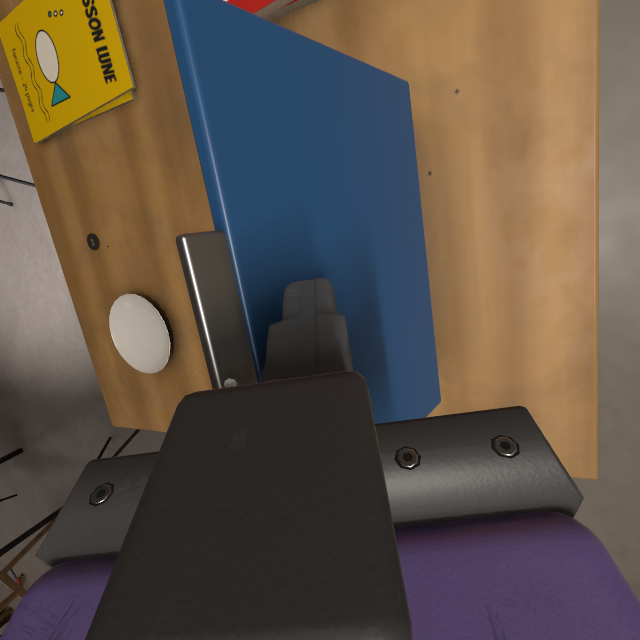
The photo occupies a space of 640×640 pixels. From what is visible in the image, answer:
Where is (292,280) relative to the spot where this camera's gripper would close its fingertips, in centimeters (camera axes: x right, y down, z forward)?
(-1.0, -1.2, 0.5)

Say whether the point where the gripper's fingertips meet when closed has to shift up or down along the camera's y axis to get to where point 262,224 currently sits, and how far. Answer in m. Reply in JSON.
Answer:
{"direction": "up", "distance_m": 0.034}

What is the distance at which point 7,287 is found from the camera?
2.273 m

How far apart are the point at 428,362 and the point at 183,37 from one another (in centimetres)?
23.5

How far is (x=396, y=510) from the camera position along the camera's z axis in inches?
2.30

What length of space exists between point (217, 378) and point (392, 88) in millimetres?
208

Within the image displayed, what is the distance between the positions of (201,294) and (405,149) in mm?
179

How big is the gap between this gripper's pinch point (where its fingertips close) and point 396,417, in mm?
118

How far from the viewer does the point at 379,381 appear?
0.717 ft

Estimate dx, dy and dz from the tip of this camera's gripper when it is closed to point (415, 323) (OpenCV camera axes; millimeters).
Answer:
(72, 9, 93)

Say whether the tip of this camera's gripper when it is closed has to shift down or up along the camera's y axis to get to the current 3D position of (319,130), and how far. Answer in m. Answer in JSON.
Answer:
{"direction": "up", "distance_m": 0.088}

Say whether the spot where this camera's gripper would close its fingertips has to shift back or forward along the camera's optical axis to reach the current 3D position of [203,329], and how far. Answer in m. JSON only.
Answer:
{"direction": "back", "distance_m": 0.024}

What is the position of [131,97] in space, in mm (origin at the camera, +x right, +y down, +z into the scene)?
(-223, -263, 414)

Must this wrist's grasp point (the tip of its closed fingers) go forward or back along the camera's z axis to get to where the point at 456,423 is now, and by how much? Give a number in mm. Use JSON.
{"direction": "back", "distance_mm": 88}

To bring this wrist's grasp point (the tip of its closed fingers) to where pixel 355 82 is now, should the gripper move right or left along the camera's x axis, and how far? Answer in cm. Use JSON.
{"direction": "right", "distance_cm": 2.3}

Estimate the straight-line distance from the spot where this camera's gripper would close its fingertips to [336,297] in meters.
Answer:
0.031

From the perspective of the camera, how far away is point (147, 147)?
429 millimetres

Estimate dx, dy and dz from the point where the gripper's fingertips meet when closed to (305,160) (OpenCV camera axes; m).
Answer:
(-0.004, -0.070, 0.009)

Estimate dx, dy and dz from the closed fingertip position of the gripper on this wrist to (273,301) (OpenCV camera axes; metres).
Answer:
(-0.017, -0.002, -0.003)

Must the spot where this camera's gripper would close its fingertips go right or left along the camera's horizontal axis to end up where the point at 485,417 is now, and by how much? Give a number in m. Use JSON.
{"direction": "right", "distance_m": 0.036}
